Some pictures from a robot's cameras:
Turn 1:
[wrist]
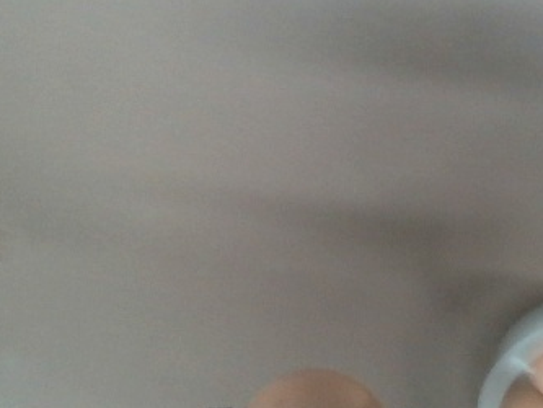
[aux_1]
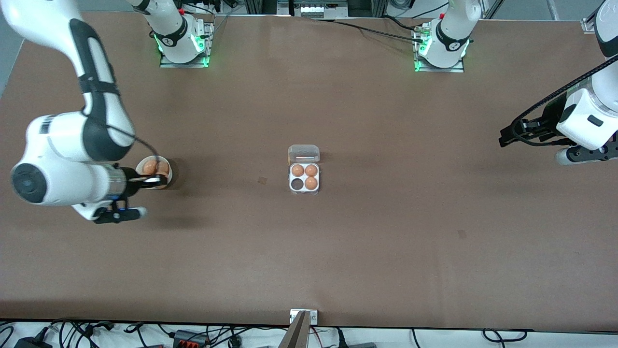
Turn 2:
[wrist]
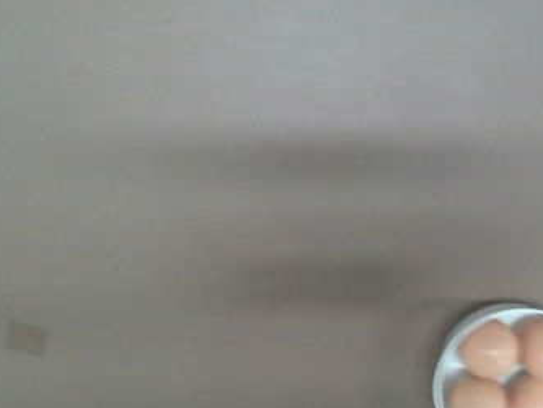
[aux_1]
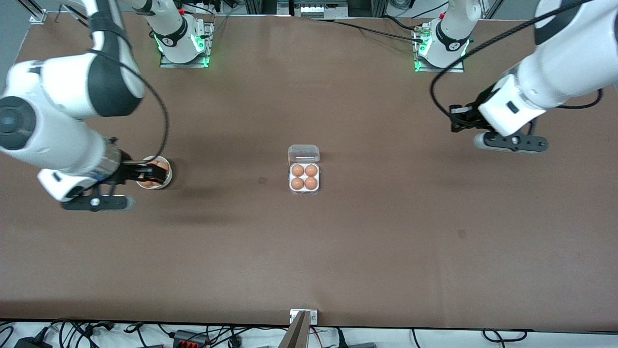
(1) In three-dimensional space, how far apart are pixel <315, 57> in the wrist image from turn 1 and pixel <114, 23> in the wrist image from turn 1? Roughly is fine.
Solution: approx. 104 mm
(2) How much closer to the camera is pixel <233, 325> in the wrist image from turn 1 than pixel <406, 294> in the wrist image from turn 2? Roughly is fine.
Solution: 87 mm
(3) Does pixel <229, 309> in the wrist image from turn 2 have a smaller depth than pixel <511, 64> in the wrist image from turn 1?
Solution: no
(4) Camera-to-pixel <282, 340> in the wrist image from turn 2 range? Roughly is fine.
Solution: approx. 485 mm
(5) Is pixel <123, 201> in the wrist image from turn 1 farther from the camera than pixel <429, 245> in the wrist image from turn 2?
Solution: no
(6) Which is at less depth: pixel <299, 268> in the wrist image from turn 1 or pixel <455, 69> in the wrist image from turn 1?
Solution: pixel <455, 69> in the wrist image from turn 1
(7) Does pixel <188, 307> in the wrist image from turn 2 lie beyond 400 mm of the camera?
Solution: yes
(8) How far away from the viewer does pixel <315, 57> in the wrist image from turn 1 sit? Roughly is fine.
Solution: approx. 308 mm
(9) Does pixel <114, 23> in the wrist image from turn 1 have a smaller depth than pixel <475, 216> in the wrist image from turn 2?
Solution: yes
